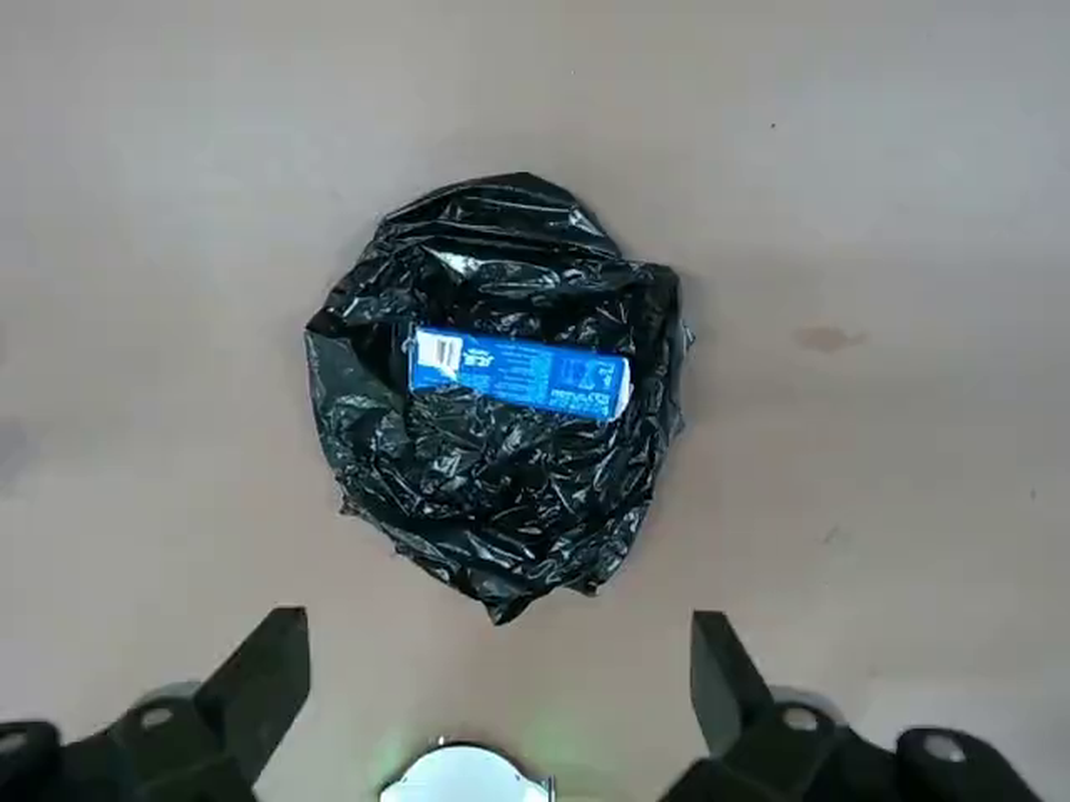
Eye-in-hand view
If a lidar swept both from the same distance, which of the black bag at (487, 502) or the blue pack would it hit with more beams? The black bag
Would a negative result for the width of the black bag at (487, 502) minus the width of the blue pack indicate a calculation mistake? Yes
